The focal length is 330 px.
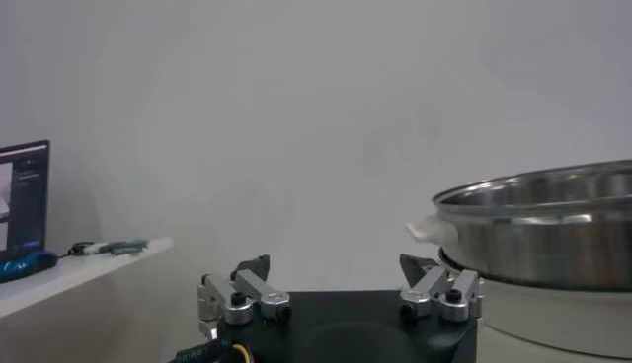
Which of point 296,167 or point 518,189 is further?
point 296,167

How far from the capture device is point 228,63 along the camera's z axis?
72.7 cm

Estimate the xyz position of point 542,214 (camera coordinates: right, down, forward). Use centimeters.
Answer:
(18.2, 2.4, 26.1)

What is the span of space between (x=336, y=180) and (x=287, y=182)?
10.8 cm

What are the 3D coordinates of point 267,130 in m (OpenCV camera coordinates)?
(-0.116, -0.120, 0.723)

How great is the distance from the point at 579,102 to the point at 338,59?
0.498 metres

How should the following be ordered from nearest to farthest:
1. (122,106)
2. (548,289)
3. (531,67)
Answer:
(548,289)
(531,67)
(122,106)

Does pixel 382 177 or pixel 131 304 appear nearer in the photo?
pixel 382 177

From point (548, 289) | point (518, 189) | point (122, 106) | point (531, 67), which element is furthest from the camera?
point (122, 106)

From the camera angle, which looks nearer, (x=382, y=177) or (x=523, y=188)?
(x=523, y=188)

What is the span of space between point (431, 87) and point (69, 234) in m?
0.916

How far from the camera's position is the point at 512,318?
11.54 inches

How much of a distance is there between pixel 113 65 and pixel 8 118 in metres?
0.307

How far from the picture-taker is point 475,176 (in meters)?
0.677

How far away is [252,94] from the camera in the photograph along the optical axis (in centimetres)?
72.3

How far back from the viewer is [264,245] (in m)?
0.737

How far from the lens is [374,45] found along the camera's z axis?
2.260 ft

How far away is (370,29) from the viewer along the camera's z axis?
0.689 meters

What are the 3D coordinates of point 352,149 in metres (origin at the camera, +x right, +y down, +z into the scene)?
(0.071, -0.076, 0.703)

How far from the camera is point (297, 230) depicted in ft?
2.384

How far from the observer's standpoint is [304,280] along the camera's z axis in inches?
28.79

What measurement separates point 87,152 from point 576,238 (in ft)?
3.054

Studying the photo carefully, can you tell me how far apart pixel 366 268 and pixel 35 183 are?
0.726 metres
